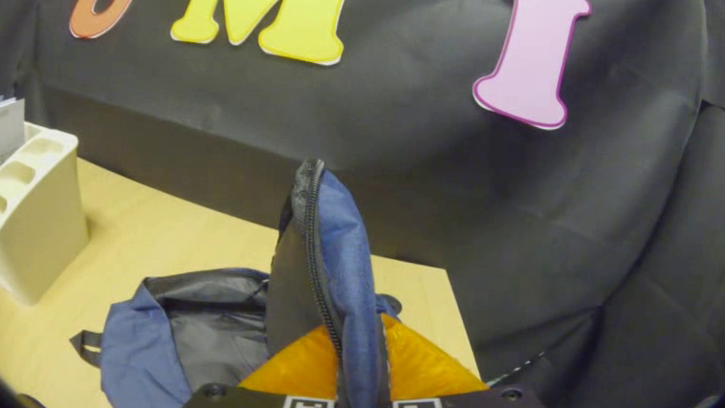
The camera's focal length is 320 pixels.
### Camera distance of the blue schoolbag at pixel x=184, y=337 in centimetres? No need to be exact. Write numbers in words.
Thirty centimetres

### I'd like to know the distance between the blue schoolbag at pixel x=184, y=337 and the point at x=111, y=178. Measure in centimetres. No need to be exact. Write numbers in words.
Fifty-one centimetres

### what depth is the point at x=296, y=17 at
Measure in centimetres. No need to be exact. Write numbers in words.
Forty-two centimetres

### Is the point at x=135, y=120 nearer than 85 centimetres to the camera or not?
Yes

### Not the pixel distance, the real one: how far is the point at x=369, y=122 from the point at x=500, y=224 in centimetres? No need to be exact. Write numbers in words.
Thirty centimetres

### Estimate depth: the point at x=218, y=44. Measure in centimetres. No need to be exact. Write numbers in words.
Forty-five centimetres

### What depth does the camera see the point at x=500, y=224 at in centimetres? No need to be exact. Write numbers in words.
Fifty-two centimetres

### Can you tell if the point at x=369, y=122 is closer to the camera than the point at x=111, y=178?
Yes

